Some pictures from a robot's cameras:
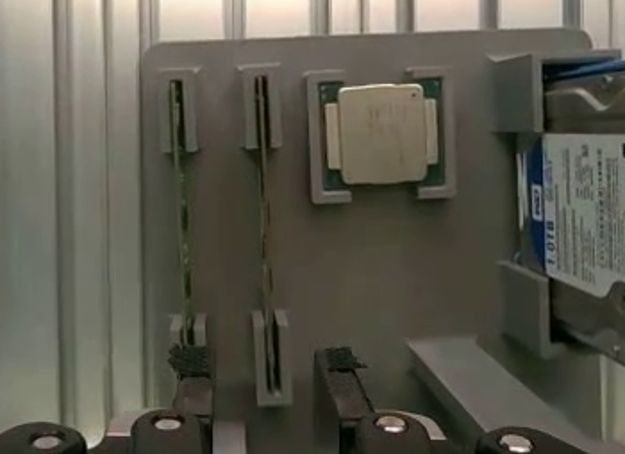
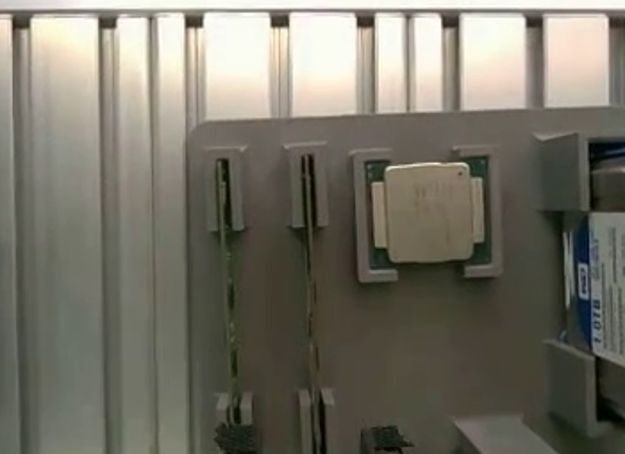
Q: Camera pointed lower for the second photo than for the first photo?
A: No.
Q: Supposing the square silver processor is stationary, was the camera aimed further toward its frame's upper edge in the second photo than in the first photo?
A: Yes.
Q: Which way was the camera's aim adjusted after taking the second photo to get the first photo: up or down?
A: Down.
